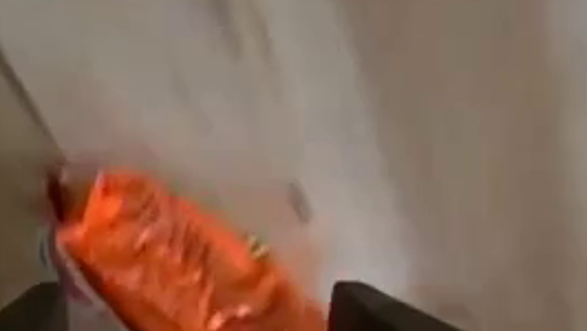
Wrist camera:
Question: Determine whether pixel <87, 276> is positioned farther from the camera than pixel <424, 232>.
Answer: no

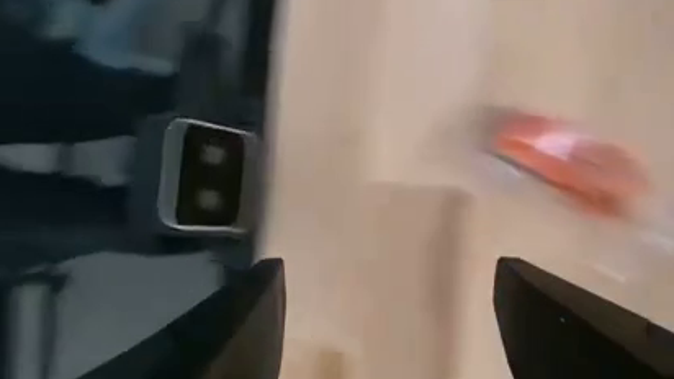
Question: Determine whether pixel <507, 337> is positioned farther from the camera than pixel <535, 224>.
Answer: no

